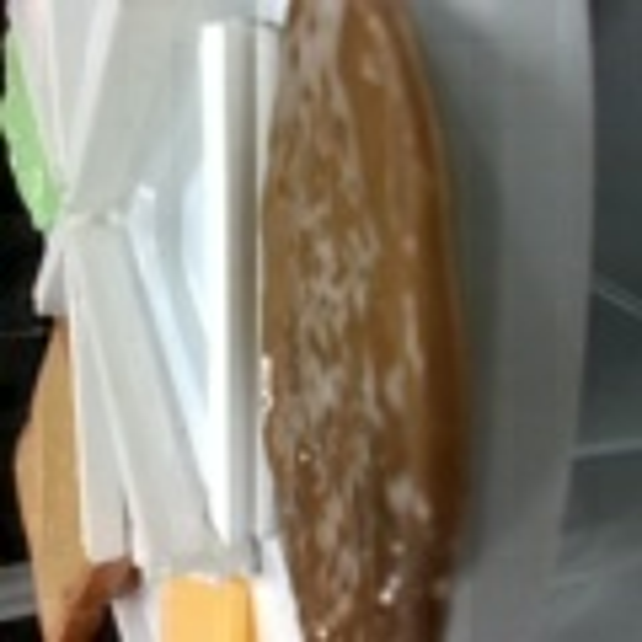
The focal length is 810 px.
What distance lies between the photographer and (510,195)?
0.069 meters

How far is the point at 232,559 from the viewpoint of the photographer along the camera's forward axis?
13.9 cm

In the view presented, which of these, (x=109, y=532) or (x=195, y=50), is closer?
(x=195, y=50)

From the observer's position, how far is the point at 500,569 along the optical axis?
7.9 cm

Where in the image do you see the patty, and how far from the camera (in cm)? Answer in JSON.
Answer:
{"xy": [361, 350], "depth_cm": 6.5}

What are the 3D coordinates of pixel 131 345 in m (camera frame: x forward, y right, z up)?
(0.158, -0.042, 0.000)

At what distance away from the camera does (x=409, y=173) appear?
0.168 ft

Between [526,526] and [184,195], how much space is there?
10.9cm

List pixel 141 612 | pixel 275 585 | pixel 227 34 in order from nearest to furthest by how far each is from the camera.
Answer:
1. pixel 227 34
2. pixel 275 585
3. pixel 141 612

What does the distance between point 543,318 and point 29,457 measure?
268 millimetres

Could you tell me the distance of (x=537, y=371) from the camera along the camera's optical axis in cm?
7.3

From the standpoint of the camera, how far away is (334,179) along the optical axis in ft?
0.233

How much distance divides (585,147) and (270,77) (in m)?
0.054

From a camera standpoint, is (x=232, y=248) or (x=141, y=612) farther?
(x=141, y=612)

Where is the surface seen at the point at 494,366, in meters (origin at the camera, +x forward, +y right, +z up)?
(0.072, 0.013, -0.002)

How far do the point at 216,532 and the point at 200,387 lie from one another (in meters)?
0.028

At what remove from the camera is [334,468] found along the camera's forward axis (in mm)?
79

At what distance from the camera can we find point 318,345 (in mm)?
83
